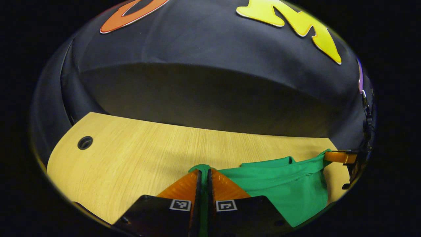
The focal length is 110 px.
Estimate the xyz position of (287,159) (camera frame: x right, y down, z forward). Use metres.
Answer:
(0.181, 0.107, 0.180)

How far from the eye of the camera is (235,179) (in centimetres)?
14.3

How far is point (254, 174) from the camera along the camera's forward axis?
150 mm

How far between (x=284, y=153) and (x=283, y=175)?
8.7cm

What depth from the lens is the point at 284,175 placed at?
146 mm

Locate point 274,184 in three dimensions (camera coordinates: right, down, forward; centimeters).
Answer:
(11.9, 13.6, 12.9)

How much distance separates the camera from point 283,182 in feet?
0.424

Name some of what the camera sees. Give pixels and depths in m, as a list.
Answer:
- green polo shirt (282, 184): 0.124 m

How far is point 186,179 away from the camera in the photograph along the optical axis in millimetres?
99

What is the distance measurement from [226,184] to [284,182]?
0.147 m

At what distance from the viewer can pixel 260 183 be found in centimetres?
13.6

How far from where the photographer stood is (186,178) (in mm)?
101

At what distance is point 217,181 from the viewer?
0.096m
